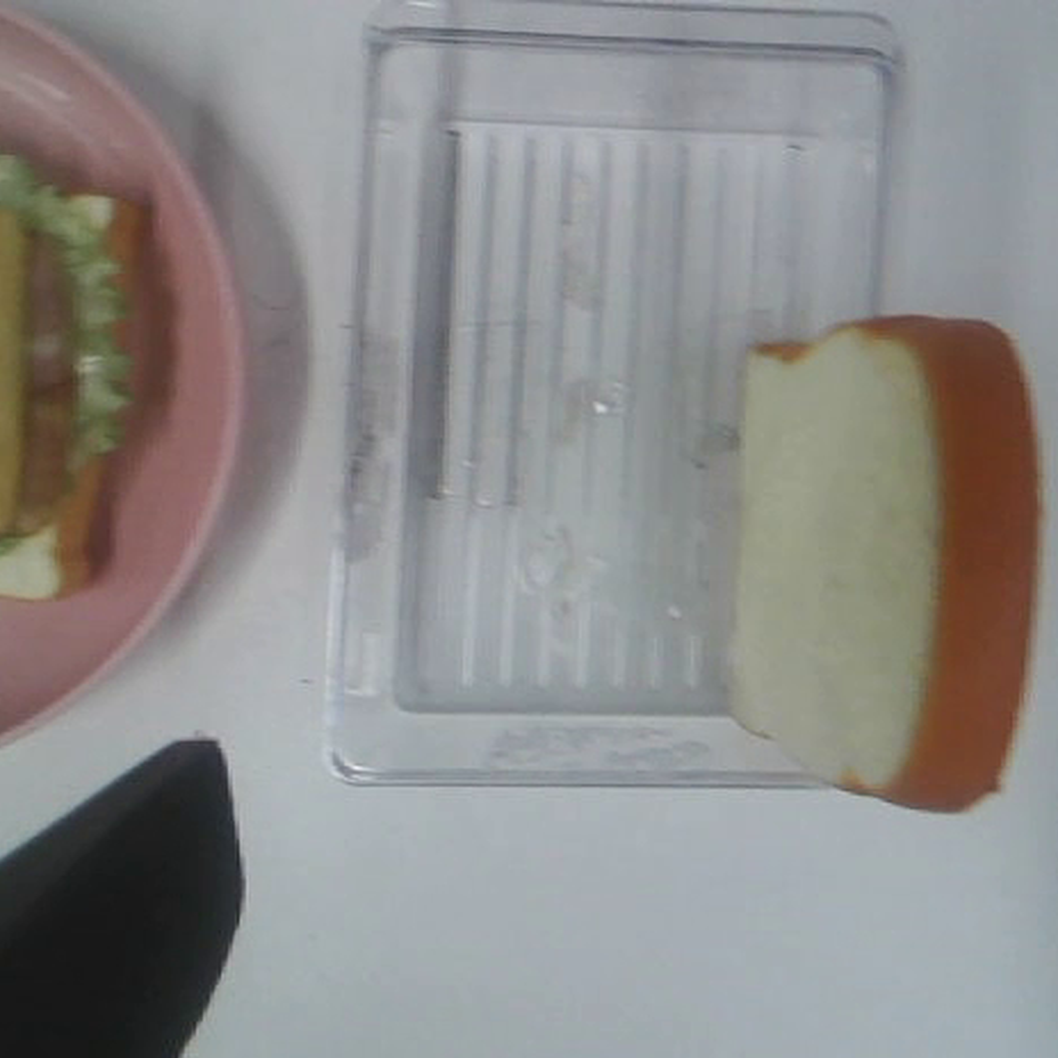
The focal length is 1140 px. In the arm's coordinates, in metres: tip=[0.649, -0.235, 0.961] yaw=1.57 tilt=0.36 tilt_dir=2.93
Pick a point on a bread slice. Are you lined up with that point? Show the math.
Bread slice: at (876, 559)
Spot straight below the gripper: (562, 606)
Error right in the picture: about 0.058 m
Error up in the picture: about 0.020 m
Picture right, in the arm's axes = (cos(yaw), sin(yaw)) = (cos(1.57), sin(1.57)) = (0.001, 1.000)
Picture up, in the arm's axes = (-sin(yaw), cos(yaw)) = (-1.000, 0.001)
Move = error right * picture right + error up * picture up = 0.058 * (0.001, 1.000) + 0.020 * (-1.000, 0.001) = (-0.020, 0.058) m
Goal = tip + move = (0.649, -0.235) + (-0.020, 0.058) = (0.629, -0.177) m
Distance to move = sqrt((-0.020)^2 + 0.058^2) = 0.061 m
Lined up (within 0.02 m)? 0.061 >= 0.02, so no
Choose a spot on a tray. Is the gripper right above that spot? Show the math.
Tray: at (593, 411)
Spot straight below the gripper: (562, 606)
Error right in the picture: about 0.009 m
Error up in the picture: about 0.057 m
Picture right, in the arm's axes = (cos(yaw), sin(yaw)) = (cos(1.57), sin(1.57)) = (0.001, 1.000)
Picture up, in the arm's axes = (-sin(yaw), cos(yaw)) = (-1.000, 0.001)
Move = error right * picture right + error up * picture up = 0.009 * (0.001, 1.000) + 0.057 * (-1.000, 0.001) = (-0.057, 0.009) m
Goal = tip + move = (0.649, -0.235) + (-0.057, 0.009) = (0.592, -0.226) m
Distance to move = sqrt((-0.057)^2 + 0.009^2) = 0.058 m
Lined up (within 0.02 m)? 0.058 >= 0.02, so no
